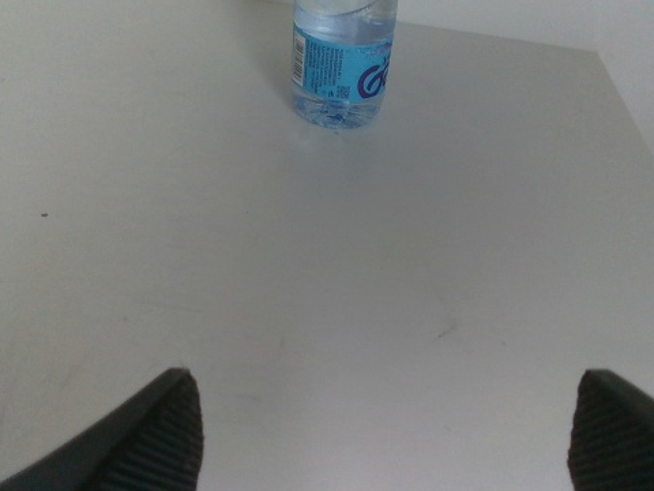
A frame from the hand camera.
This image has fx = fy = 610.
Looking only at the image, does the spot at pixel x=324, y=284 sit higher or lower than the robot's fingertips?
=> higher
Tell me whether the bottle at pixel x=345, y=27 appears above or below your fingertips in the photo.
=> above
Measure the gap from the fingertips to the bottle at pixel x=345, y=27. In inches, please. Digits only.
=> 12.2
